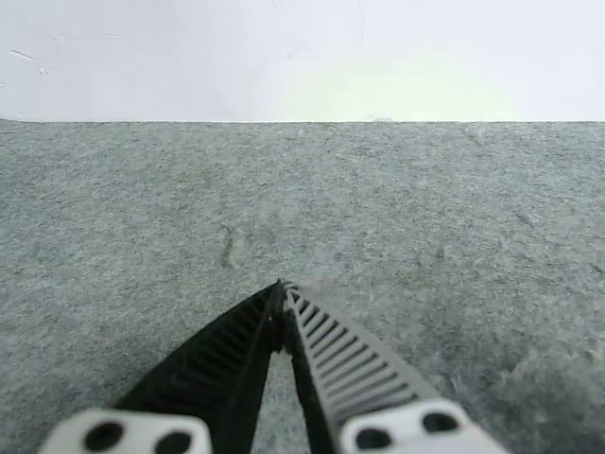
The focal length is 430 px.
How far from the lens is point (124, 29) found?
406 mm

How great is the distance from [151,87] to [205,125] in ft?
0.212

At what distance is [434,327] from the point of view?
24.1 centimetres

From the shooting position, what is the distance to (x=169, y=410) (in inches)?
3.25

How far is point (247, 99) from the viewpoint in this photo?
1.447ft

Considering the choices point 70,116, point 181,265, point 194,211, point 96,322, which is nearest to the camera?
point 96,322

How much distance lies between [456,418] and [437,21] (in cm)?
38.7

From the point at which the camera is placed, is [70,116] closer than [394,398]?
No

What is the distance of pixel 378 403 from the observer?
0.083 metres

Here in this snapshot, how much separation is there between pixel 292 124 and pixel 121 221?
0.665 feet

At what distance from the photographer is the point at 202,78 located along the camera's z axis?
430 mm

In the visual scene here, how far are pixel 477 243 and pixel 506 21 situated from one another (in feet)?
0.722

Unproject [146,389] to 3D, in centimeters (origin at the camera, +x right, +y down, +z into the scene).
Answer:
(-3.2, 3.3, 8.7)

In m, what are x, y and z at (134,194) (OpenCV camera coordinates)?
(-0.141, -0.028, 0.360)

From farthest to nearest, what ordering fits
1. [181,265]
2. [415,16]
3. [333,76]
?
[333,76]
[415,16]
[181,265]

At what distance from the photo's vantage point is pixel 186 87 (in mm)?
438

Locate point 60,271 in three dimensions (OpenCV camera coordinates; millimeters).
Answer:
(-164, 30, 290)

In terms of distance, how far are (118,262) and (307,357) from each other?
0.234 metres

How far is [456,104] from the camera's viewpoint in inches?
16.83

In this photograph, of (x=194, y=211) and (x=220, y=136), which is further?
(x=220, y=136)

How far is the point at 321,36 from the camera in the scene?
15.63 inches

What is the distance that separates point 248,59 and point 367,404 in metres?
0.392

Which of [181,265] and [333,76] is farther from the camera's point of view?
[333,76]
